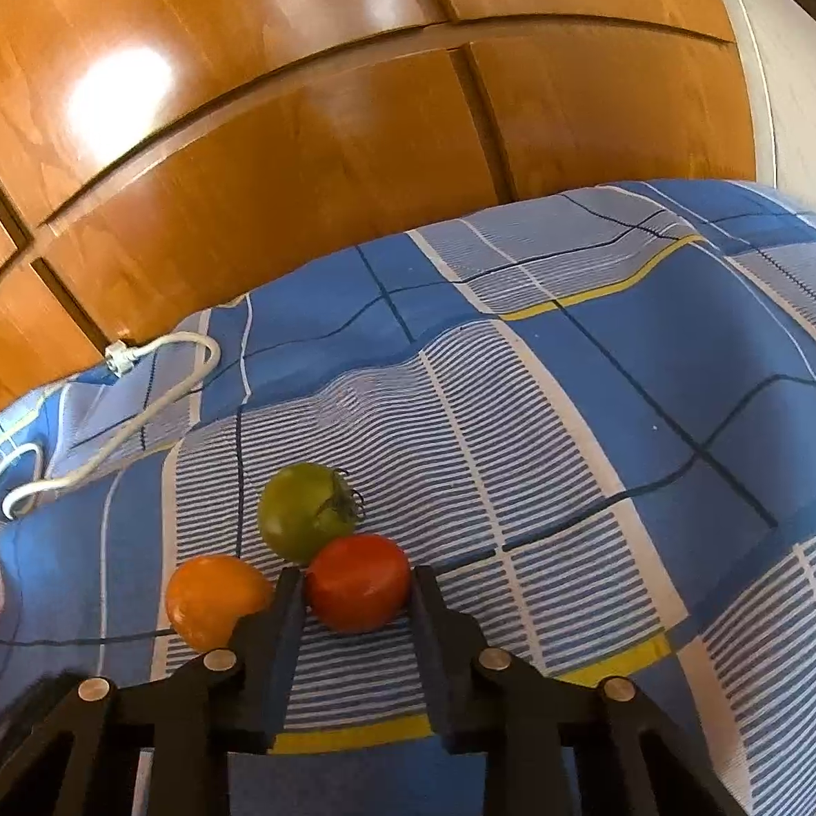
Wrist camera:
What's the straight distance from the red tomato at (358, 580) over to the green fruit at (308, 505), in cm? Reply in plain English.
The actual distance between the red tomato at (358, 580) and the green fruit at (308, 505) is close to 3.1 centimetres.
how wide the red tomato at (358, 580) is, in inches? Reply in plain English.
The real-world width of the red tomato at (358, 580) is close to 1.1 inches.
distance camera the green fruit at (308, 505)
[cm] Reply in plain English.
In this image, the depth of the green fruit at (308, 505) is roughly 13.0 centimetres.
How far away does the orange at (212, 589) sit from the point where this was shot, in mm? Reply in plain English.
In this image, the depth of the orange at (212, 589) is roughly 121 millimetres.
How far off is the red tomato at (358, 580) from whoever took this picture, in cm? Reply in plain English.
Seen from the camera, the red tomato at (358, 580) lies at a depth of 11.0 centimetres.
